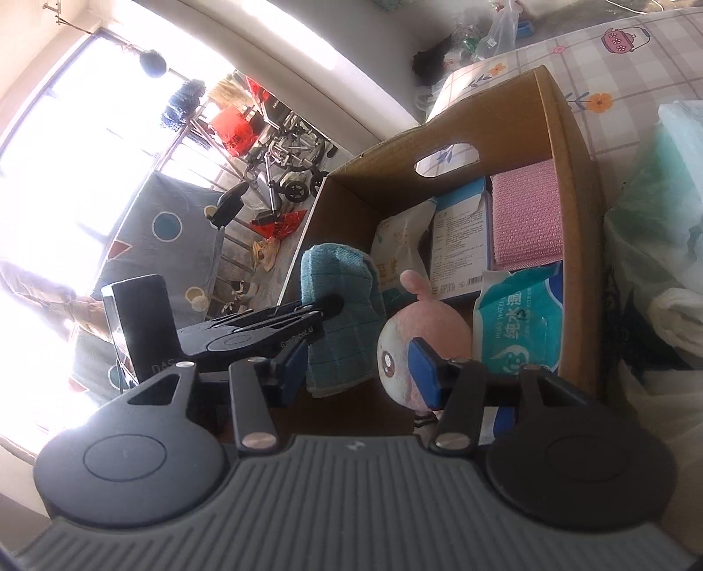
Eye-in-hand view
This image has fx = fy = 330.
Which one is more in the foreground, the spot at pixel x=469, y=106 or the spot at pixel x=457, y=304?
=> The spot at pixel x=469, y=106 sits closer.
What's the distance from my viewpoint to the spot at pixel x=288, y=129?
=> I'd say 1731 mm.
distance from camera to the spot at pixel x=534, y=12?
=> About 1102 mm.
